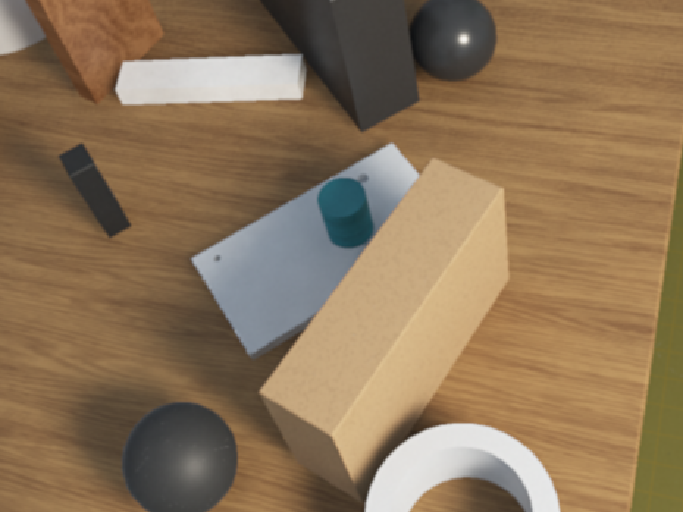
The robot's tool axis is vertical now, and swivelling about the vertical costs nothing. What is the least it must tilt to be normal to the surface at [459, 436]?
Approximately 0°
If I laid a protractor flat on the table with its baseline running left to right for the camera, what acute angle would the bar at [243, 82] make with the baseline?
Approximately 5°
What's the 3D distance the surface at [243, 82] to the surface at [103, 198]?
Approximately 147 millimeters
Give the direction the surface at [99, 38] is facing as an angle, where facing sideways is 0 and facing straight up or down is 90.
Approximately 0°
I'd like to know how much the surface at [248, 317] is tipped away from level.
Approximately 0°
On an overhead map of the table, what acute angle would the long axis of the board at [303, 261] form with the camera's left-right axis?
Approximately 31°
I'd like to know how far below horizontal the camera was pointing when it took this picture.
Approximately 57°
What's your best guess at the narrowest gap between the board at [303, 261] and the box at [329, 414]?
Approximately 5 millimeters
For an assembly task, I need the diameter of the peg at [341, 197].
Approximately 32 millimeters
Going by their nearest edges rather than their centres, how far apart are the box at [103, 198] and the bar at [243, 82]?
Approximately 99 millimeters
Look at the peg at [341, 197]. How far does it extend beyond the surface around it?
Approximately 39 millimeters
